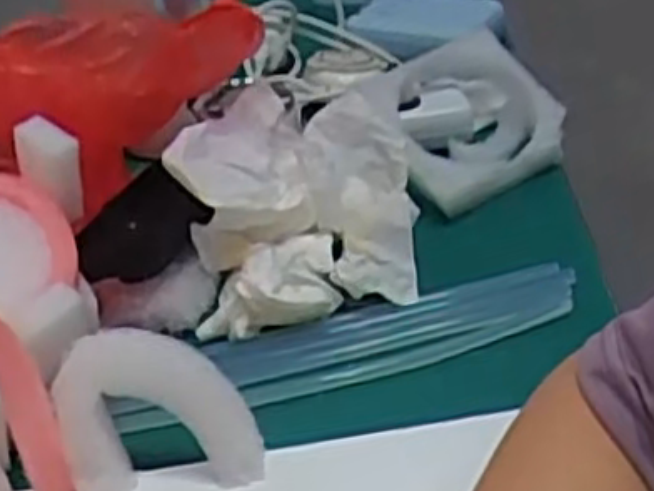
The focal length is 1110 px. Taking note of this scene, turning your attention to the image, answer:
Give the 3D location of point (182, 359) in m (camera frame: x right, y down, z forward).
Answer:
(-0.057, 0.045, 0.443)

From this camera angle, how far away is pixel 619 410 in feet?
1.209

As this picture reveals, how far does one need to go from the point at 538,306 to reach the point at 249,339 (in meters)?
0.138

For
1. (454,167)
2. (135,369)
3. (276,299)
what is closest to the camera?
(135,369)

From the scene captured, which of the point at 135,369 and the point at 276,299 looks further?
the point at 276,299

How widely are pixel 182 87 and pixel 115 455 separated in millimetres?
202

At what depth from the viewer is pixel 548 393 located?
393 millimetres

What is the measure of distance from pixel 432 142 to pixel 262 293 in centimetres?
16.1

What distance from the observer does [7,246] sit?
20.09 inches

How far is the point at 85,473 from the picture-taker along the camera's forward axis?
0.450 meters

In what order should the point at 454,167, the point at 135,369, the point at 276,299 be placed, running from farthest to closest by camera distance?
the point at 454,167 → the point at 276,299 → the point at 135,369

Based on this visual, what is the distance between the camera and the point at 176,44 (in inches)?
20.84

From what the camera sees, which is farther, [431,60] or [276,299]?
[431,60]

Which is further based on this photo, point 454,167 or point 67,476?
point 454,167

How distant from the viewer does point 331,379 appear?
1.675ft

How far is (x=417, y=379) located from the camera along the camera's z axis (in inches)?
19.50

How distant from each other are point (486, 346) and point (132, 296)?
0.572 feet

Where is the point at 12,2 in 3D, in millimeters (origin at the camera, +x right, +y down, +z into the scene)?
(-334, -258, 1231)

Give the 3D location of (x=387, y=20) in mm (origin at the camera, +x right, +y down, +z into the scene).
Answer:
(41, -150, 750)

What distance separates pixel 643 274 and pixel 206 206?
1.069 meters

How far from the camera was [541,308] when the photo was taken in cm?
51.6

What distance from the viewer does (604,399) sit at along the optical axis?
372 mm

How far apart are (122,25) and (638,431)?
0.318 meters
